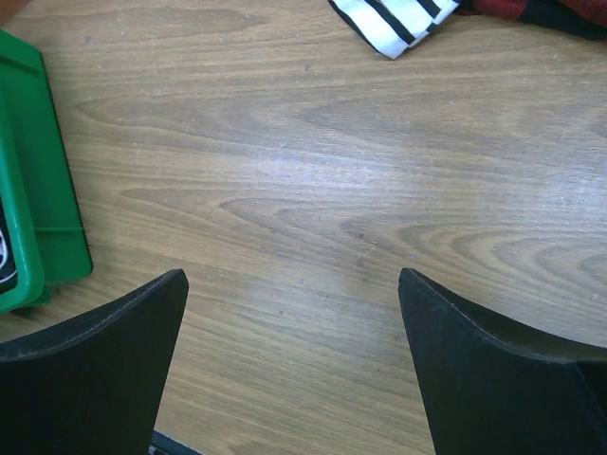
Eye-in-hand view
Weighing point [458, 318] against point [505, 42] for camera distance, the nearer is point [458, 318].
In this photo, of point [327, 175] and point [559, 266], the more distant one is point [327, 175].
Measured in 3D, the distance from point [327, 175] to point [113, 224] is 0.190 meters.
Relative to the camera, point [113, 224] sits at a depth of 0.308 meters.
